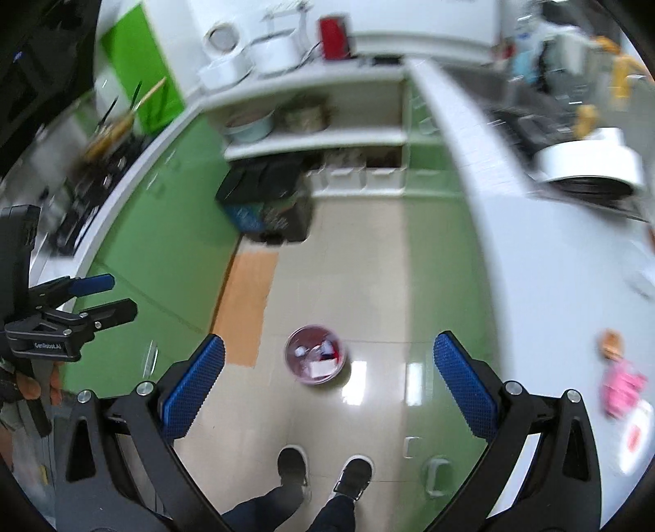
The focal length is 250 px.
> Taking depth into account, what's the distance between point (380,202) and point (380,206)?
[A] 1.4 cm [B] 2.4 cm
B
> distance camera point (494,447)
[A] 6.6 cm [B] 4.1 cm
B
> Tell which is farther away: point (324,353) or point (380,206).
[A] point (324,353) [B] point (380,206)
B
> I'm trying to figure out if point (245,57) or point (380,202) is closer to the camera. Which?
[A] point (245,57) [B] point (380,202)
A
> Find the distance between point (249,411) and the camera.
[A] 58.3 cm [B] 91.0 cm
B
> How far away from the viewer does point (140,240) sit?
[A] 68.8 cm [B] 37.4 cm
A
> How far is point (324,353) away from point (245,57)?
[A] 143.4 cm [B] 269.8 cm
A
